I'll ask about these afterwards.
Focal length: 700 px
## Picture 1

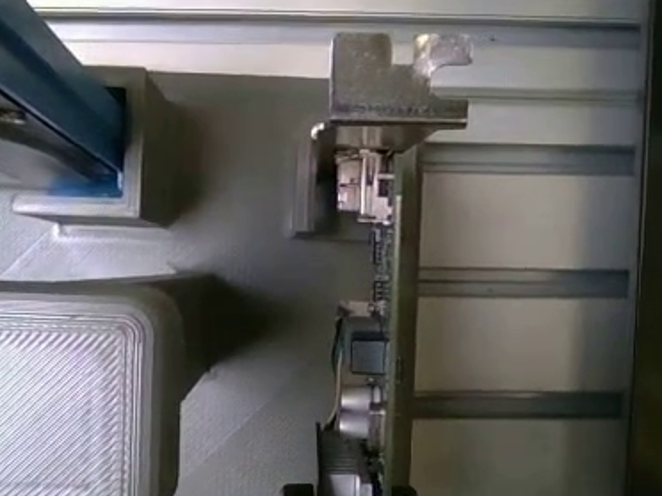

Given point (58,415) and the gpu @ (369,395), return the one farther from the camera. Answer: gpu @ (369,395)
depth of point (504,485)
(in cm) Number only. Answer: 22.1
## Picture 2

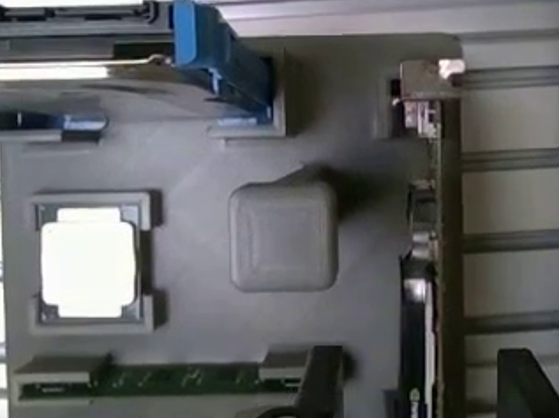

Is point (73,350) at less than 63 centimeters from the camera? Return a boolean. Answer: True
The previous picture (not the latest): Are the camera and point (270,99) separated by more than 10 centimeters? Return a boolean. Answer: True
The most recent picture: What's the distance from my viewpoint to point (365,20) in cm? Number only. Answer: 32.6
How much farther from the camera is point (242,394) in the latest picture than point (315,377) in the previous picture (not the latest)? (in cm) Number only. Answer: 10.0
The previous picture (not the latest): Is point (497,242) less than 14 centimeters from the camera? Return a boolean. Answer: False
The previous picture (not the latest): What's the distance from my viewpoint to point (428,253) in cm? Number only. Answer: 22.4
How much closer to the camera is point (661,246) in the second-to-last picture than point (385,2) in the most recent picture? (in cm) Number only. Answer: 11.3
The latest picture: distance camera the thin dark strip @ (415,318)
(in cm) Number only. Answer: 25.5
